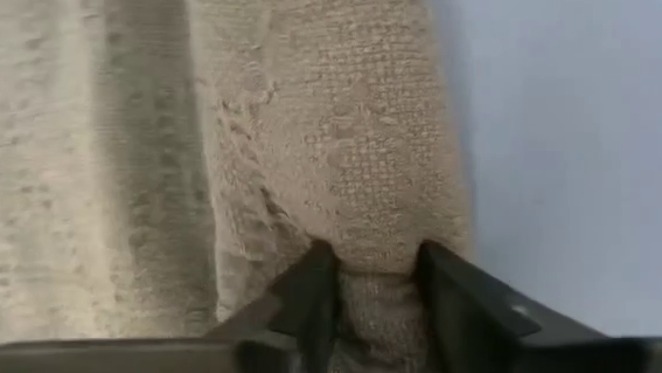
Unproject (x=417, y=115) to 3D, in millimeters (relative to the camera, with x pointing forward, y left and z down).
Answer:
(94, -22, -18)

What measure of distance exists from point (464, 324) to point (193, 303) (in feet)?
0.269

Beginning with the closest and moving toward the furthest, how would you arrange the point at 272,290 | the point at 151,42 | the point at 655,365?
the point at 655,365 < the point at 272,290 < the point at 151,42

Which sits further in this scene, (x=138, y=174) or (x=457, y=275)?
(x=138, y=174)

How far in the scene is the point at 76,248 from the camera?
4.95 inches

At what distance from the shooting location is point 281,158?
102 mm

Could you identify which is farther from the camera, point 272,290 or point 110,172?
point 110,172

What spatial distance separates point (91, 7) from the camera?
11.1 cm

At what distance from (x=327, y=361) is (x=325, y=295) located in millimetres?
20

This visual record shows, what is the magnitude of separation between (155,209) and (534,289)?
0.110 metres

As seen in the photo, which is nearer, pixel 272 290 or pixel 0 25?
pixel 272 290

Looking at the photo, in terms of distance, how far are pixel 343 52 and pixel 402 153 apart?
0.030 metres

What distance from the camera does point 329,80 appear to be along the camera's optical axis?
0.097 m

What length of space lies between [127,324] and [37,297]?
3.9cm

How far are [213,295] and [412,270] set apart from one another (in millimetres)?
62

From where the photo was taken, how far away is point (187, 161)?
0.115 metres

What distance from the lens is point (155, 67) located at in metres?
0.113

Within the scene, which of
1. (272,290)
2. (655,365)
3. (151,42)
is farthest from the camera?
(151,42)

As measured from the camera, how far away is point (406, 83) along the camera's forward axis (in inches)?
3.71

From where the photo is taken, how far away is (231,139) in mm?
107

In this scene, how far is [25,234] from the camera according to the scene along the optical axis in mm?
131

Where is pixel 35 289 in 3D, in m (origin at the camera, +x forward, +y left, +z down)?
(0.133, 0.103, 0.036)

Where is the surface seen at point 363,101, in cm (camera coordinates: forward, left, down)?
(9.5, -0.8, -2.1)
